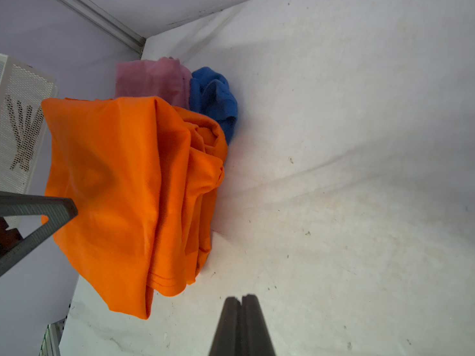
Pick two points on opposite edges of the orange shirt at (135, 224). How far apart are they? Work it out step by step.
True span ~ 17.4 cm
Opposite edges: (134, 97), (137, 316)
Span in the image = sqrt((137 - 134)**2 + (316 - 97)**2) = 219 px
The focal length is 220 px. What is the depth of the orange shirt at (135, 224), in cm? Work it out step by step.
Depth = focal length * true span / span in the image = 220 * 17.4 / 219 = 17.5 cm
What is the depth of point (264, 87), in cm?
23.5
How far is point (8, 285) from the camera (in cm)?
49.6
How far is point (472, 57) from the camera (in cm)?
13.2
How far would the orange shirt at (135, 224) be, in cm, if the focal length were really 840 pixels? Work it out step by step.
Depth = focal length * true span / span in the image = 840 * 17.4 / 219 = 66.7 cm
